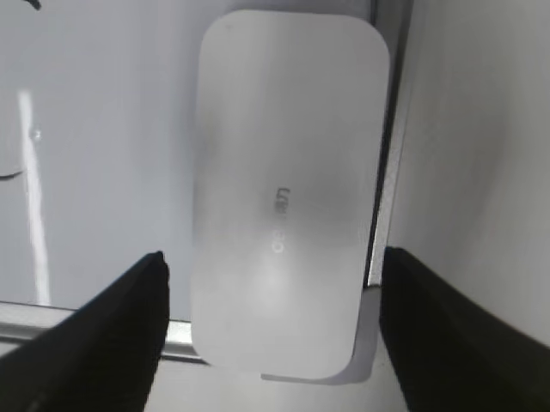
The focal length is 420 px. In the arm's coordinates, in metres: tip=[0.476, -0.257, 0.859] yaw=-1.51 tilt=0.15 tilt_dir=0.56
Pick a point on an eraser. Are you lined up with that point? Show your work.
Eraser: at (288, 190)
Going straight down, the gripper lands at: (277, 235)
Offset right in the picture ≈ 0.003 m
Offset up in the picture ≈ 0.017 m
Picture right, in the arm's axes = (cos(yaw), sin(yaw)) = (cos(-1.51), sin(-1.51)) = (0.061, -0.998)
Picture up, in the arm's axes = (-sin(yaw), cos(yaw)) = (0.998, 0.061)
Move = offset right × picture right + offset up × picture up = 0.003 × (0.061, -0.998) + 0.017 × (0.998, 0.061) = (0.017, -0.002) m
New position = tip + move = (0.476, -0.257) + (0.017, -0.002) = (0.493, -0.259) m
Distance to move = √(0.017² + (-0.002)²) = 0.017 m
Lined up (within 0.02 m)? 0.017 < 0.02, so yes
